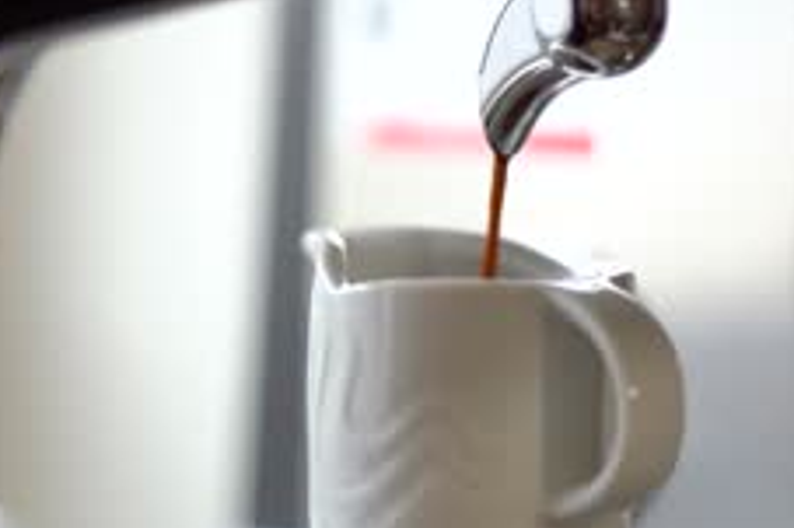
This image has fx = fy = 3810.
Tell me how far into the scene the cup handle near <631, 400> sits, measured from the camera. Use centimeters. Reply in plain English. The distance from the camera to the cup handle near <631, 400> is 73.4cm.
